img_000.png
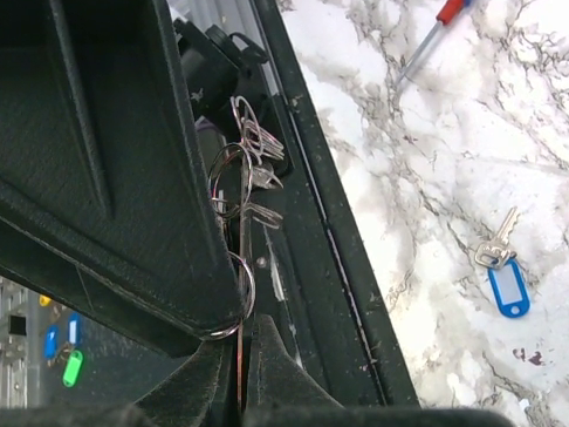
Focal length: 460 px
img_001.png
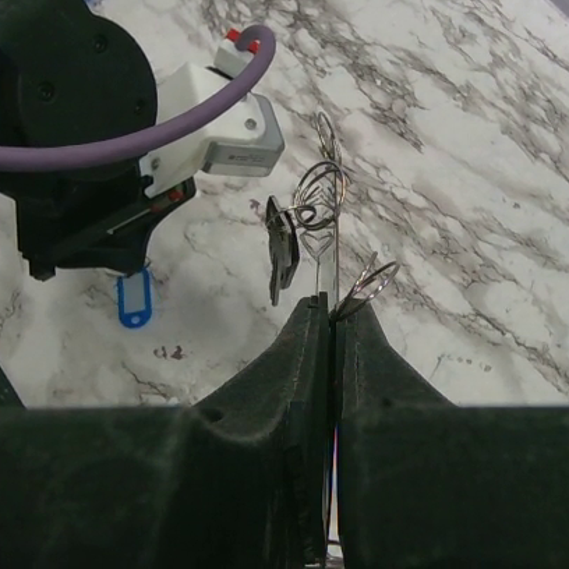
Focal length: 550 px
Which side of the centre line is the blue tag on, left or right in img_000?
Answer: right
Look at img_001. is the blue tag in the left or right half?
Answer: left
